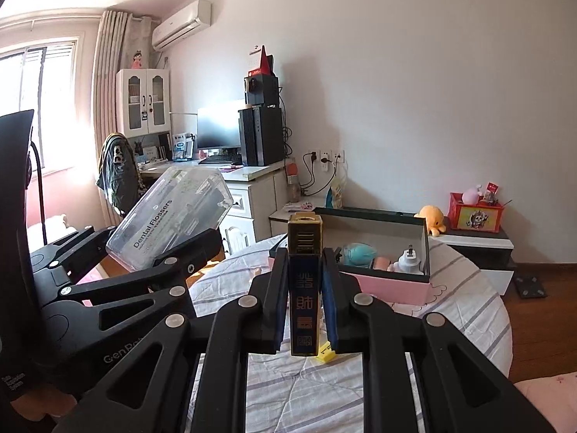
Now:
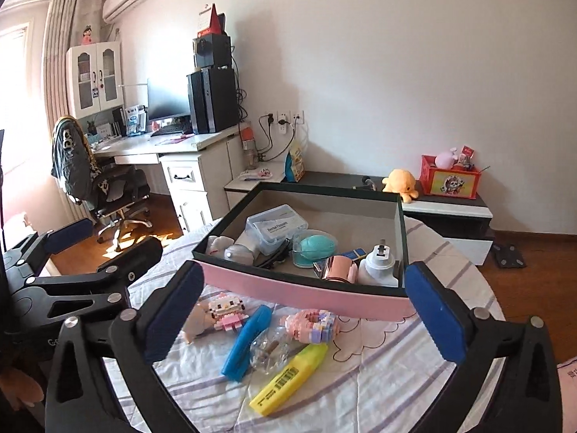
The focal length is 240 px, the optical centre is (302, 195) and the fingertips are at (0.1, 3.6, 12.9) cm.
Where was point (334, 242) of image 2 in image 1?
[375, 250]
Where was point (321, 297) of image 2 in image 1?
[365, 282]
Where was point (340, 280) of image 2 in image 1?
[380, 270]
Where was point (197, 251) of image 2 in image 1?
[276, 249]
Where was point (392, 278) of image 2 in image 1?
[418, 271]
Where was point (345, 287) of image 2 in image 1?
[384, 274]
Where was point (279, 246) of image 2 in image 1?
[333, 252]
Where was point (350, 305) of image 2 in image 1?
[387, 290]
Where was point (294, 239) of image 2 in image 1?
[344, 248]
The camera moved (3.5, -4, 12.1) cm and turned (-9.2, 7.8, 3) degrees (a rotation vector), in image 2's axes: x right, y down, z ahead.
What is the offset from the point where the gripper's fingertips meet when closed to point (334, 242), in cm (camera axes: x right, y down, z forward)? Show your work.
Same point in image 1: (375, 250)
Lens distortion: too large to triangulate
Estimated depth ~ 34.6 cm
Right of the camera = (x - centre x) * depth / focal length = (334 - 302) * 34.6 / 240 = 4.6 cm
Down from the camera = (y - centre y) * depth / focal length = (242 - 195) * 34.6 / 240 = 6.8 cm
From the fingertips = (right, down, depth) - fingertips = (4.6, 6.8, 34.6) - (0.1, 3.6, 12.9) = (4.5, 3.2, 21.7) cm
Would closing now pinch that exact spot? no
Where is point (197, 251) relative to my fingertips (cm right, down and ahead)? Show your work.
Same point in image 1: (276, 249)
Lens distortion: too large to triangulate
Estimated depth ~ 30.6 cm
Right of the camera ~ -14.7 cm
Down from the camera ~ 7.7 cm
From the fingertips = (right, down, depth) - fingertips = (-14.7, 7.7, 30.6) - (0.1, 3.6, 12.9) = (-14.8, 4.1, 17.7) cm
Would closing now pinch that exact spot? no
